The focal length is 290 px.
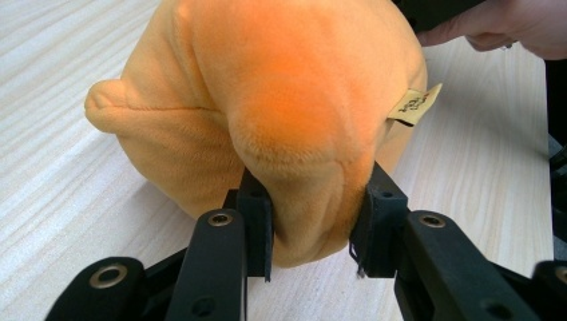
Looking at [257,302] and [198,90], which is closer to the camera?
[198,90]

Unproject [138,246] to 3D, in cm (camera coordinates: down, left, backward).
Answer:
(4.1, 6.8, -13.6)

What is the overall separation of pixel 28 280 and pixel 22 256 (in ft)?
0.037

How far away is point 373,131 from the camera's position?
3.17 inches

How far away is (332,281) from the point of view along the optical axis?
15.2 cm

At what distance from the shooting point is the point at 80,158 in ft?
0.490

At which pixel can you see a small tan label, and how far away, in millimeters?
(413, 104), 93 millimeters

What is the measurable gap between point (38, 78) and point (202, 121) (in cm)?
14.0

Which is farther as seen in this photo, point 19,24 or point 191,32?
point 19,24

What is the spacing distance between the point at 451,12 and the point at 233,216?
0.164 m

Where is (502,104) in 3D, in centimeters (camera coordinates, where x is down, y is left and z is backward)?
(-5.4, -21.0, -27.6)

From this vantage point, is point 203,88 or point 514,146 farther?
point 514,146

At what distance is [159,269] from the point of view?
66mm

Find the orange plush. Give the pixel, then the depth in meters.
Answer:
(314, 134), 0.069 meters

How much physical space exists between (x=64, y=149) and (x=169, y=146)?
0.092m

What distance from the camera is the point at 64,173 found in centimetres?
14.3

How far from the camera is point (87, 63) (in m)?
0.178

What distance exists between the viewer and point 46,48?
176 millimetres

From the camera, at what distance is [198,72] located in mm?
85
